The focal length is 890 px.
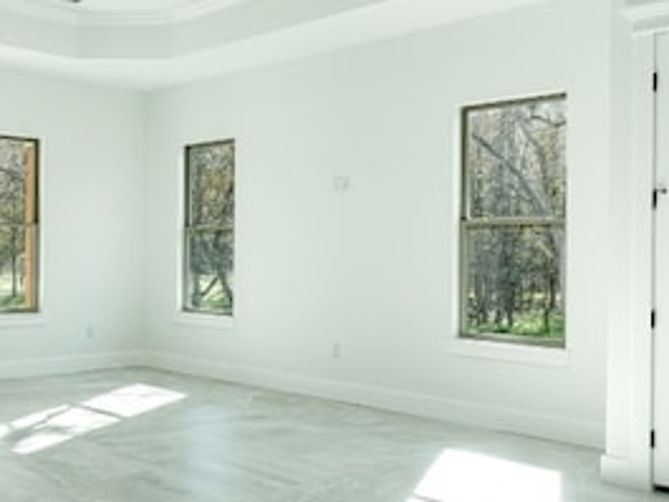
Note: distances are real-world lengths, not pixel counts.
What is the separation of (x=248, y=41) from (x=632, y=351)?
12.2ft

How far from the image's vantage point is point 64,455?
5.15 meters

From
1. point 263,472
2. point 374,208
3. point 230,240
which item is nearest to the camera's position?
point 263,472

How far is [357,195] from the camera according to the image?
7141mm

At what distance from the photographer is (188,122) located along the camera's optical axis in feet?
27.8

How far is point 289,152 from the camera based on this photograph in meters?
7.62

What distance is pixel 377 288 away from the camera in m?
7.01

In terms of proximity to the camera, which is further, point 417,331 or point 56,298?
point 56,298

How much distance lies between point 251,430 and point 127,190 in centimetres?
366

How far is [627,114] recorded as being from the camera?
4905 mm

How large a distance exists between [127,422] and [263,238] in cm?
231

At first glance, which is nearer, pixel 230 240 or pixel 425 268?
pixel 425 268

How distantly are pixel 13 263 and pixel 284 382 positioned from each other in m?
2.76

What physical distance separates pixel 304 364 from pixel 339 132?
195 centimetres

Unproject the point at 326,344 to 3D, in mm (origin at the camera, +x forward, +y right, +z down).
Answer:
(7351, -88, 750)

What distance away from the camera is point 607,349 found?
17.5 feet

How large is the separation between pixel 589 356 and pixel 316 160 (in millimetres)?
2710

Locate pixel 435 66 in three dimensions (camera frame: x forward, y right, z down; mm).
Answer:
(6619, 722, -1366)

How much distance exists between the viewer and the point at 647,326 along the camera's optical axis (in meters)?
4.83

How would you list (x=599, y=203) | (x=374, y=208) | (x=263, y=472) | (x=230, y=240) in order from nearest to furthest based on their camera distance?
(x=263, y=472), (x=599, y=203), (x=374, y=208), (x=230, y=240)

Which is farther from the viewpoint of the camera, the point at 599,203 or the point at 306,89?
the point at 306,89

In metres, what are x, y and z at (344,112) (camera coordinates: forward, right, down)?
(7.21, 0.06, -1.13)

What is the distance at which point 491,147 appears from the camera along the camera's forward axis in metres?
6.49
